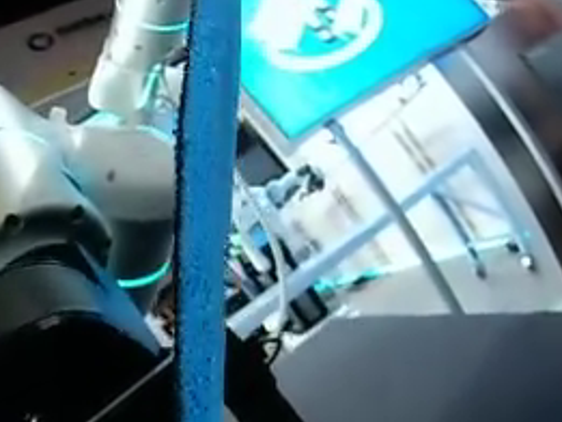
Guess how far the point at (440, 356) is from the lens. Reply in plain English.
The camera is separated from the point at (440, 356) by 1.5 feet.

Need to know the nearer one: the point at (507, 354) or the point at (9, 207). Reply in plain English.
Between the point at (507, 354) and the point at (9, 207), the one closer to the camera is the point at (9, 207).

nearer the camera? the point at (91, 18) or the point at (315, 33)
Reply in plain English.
Of the point at (91, 18) and the point at (315, 33), nearest the camera position is the point at (315, 33).

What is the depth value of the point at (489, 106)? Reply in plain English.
The depth at the point at (489, 106) is 5.7 feet.

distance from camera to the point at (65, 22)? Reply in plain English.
From the viewpoint of this photo, the point at (65, 22) is 17.4 feet away.

